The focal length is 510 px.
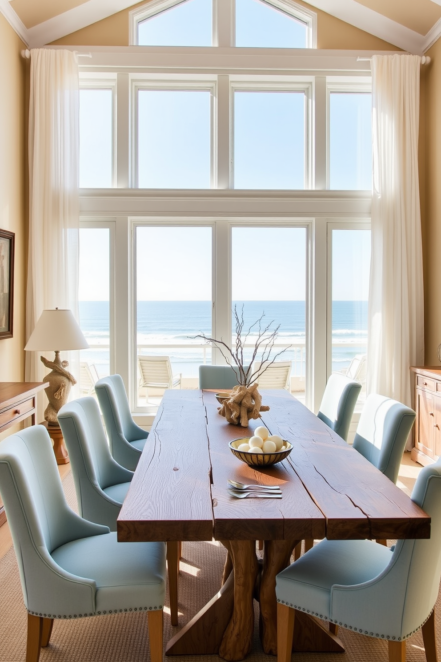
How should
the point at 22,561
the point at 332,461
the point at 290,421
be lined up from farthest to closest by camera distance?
the point at 290,421, the point at 332,461, the point at 22,561

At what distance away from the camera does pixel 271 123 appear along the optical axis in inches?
198

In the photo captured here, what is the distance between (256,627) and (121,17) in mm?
5085

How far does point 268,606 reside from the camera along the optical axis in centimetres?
196

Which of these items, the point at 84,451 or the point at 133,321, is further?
the point at 133,321

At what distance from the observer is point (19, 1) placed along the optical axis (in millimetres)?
4246

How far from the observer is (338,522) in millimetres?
1479

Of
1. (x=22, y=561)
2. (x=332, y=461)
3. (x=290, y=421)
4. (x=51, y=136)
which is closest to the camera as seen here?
(x=22, y=561)

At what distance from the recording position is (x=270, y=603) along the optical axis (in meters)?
1.96

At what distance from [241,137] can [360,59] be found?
1.31m

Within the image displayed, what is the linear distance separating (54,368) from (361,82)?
12.9 feet

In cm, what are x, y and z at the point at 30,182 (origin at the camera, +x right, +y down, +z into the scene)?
(-172, -134, 462)

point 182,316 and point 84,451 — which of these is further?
point 182,316

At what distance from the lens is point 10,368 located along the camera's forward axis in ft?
14.4

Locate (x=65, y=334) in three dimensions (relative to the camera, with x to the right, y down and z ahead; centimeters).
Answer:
(-122, 3, 400)

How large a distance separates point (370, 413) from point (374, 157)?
306cm

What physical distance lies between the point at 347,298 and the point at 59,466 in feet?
10.1

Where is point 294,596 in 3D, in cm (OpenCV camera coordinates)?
(24, 87, 167)

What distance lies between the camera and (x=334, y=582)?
5.46 feet

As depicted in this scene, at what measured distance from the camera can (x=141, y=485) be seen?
179 cm

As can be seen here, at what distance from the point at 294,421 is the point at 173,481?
1087 millimetres

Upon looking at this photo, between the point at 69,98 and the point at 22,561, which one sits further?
the point at 69,98

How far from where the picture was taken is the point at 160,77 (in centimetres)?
489
